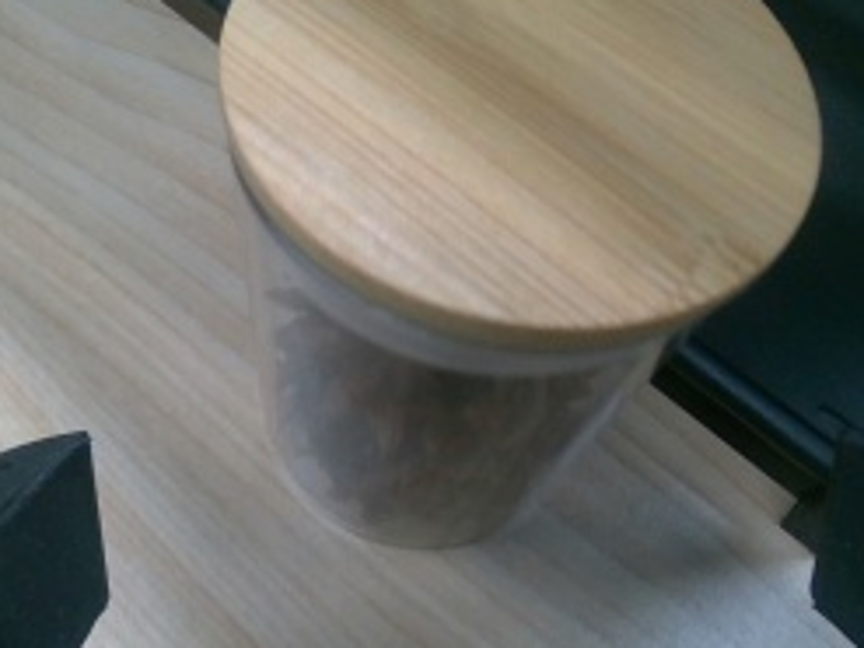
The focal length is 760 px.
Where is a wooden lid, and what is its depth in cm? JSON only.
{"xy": [526, 148], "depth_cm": 7.9}
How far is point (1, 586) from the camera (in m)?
0.068
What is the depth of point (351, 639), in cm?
14.0
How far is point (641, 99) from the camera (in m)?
0.084
